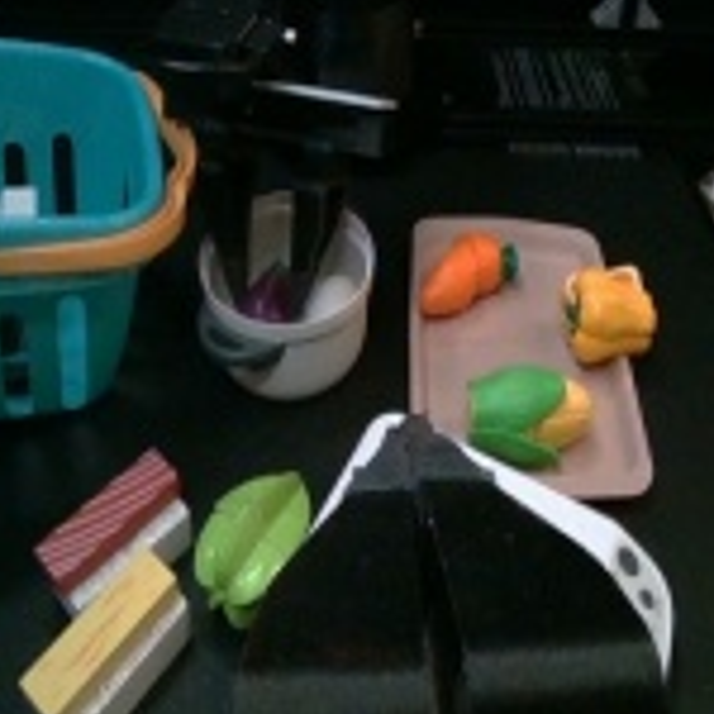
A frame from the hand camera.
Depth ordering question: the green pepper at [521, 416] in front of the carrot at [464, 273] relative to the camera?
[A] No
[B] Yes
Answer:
B
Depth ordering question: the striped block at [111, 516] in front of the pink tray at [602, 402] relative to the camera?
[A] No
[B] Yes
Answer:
B
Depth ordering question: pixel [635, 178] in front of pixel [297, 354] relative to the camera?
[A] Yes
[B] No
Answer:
B
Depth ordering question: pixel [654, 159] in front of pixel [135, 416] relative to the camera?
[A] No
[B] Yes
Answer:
A
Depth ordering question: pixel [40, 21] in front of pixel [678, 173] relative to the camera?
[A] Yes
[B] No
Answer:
B
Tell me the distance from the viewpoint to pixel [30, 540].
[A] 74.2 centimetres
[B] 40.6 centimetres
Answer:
B
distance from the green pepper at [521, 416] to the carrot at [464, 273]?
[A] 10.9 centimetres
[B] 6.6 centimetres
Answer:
A
